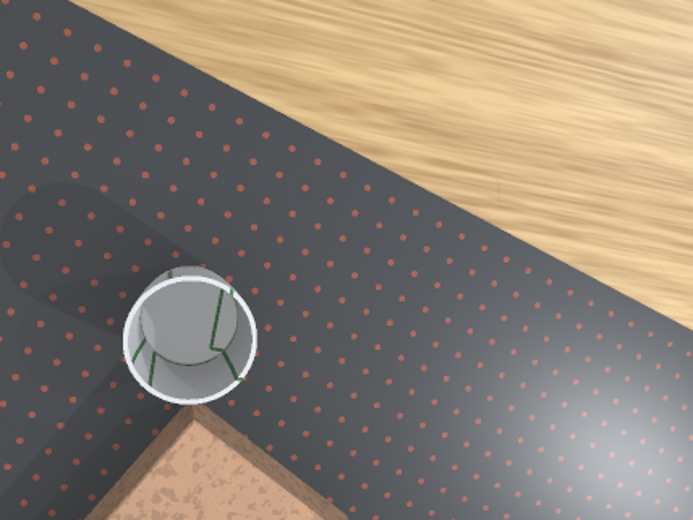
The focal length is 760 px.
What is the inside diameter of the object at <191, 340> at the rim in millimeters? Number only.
42
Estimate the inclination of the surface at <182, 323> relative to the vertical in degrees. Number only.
90
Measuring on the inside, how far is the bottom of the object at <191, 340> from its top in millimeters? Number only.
39
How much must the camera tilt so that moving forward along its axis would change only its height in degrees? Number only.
14
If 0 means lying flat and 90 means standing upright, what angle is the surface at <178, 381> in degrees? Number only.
86
